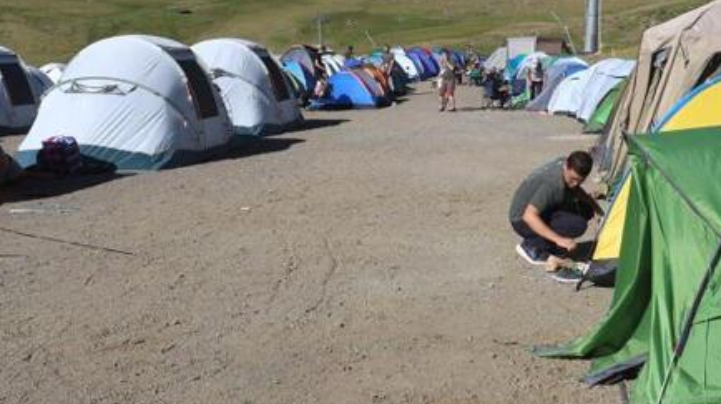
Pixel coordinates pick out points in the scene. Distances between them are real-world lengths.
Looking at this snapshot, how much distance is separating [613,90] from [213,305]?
1381 cm

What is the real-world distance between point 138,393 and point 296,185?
312 inches

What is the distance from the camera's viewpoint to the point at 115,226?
10735mm

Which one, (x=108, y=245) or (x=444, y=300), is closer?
(x=444, y=300)

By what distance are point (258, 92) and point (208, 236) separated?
405 inches

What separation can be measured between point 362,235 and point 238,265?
164cm

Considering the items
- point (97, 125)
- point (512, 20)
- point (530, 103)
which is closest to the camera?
point (97, 125)

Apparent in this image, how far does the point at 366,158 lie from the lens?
16361 millimetres

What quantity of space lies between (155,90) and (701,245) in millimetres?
11014

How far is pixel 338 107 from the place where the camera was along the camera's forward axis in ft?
93.1

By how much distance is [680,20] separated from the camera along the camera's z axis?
11.6 meters

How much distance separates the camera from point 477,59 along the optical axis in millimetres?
47128

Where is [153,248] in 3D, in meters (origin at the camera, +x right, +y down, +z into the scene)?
(-1.93, 0.43, 9.63)

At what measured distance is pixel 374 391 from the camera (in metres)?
5.78

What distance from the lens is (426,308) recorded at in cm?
741

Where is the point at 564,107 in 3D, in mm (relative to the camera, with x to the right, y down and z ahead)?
(4763, -2217, 23910)

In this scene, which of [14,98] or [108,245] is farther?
[14,98]

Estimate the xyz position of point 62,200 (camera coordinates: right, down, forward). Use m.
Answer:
(-3.63, -0.02, 12.52)

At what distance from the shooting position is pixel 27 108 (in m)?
21.9

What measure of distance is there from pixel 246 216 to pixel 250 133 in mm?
8568

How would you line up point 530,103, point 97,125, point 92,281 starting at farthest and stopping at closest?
point 530,103 → point 97,125 → point 92,281

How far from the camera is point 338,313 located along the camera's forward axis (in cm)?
732

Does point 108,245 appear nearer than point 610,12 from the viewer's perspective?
Yes
